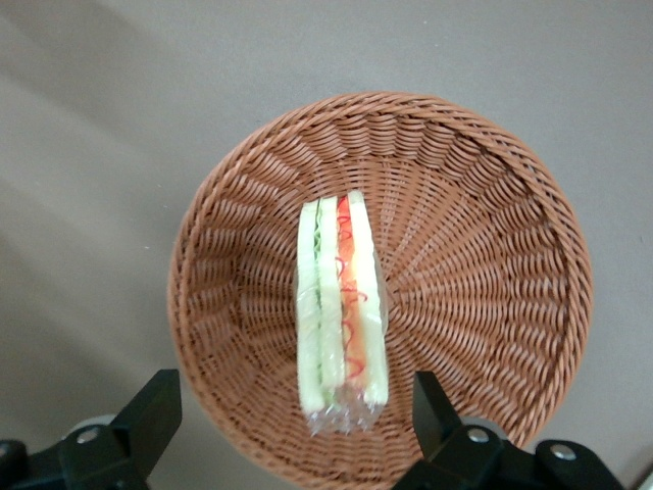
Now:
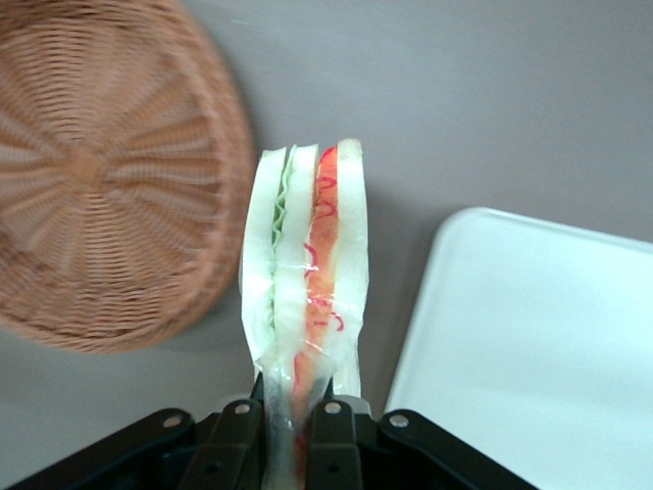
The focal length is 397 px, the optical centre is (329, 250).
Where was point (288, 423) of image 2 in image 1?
moved
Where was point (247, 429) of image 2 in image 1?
on the gripper
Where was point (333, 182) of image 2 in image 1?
moved
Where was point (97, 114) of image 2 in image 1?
[400, 253]
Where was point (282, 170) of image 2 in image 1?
moved
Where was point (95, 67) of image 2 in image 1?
[420, 214]
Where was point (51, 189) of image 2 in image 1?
hidden
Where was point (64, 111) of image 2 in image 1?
hidden
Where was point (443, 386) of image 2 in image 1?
out of view
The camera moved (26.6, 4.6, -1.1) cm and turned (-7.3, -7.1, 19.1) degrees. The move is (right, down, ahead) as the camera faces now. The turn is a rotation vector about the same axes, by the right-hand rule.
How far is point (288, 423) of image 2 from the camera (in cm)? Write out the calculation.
Same point in image 1: it moved, so can't triangulate
Depth ≈ 11.9 cm
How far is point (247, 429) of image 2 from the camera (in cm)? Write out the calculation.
Same point in image 1: it moves with the camera, so can't triangulate
Depth ≈ 10.5 cm
